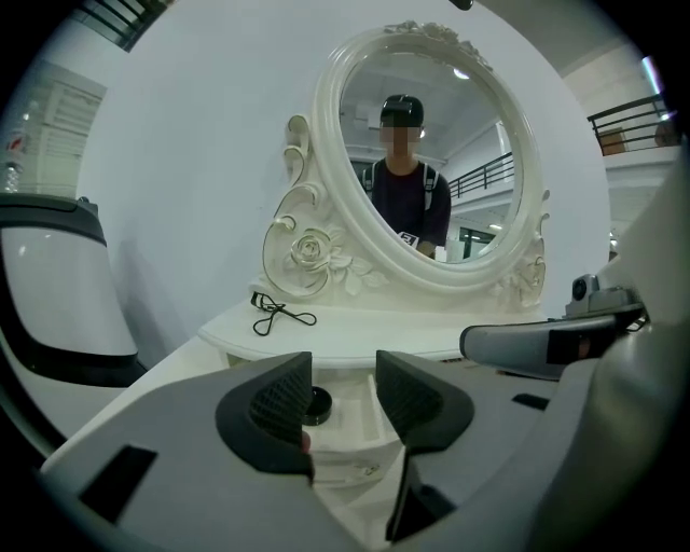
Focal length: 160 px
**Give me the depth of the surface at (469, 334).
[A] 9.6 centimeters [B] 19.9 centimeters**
[A] 9.6 centimeters

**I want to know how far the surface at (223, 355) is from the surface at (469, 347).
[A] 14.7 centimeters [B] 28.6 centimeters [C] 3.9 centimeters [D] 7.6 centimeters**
[B] 28.6 centimeters

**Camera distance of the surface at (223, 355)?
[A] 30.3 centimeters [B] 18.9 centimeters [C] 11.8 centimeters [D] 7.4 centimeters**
[B] 18.9 centimeters

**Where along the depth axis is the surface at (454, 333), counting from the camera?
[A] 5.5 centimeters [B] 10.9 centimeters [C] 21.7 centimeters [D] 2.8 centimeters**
[C] 21.7 centimeters

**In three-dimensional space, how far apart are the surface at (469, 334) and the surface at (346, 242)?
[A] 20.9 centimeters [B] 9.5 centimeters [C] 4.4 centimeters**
[A] 20.9 centimeters

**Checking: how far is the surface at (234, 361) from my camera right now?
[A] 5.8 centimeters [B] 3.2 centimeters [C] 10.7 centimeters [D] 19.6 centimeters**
[D] 19.6 centimeters

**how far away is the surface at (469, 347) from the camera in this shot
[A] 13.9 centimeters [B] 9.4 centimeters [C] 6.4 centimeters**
[B] 9.4 centimeters

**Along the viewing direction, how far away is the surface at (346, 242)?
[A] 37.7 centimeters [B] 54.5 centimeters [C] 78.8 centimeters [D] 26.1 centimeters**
[D] 26.1 centimeters

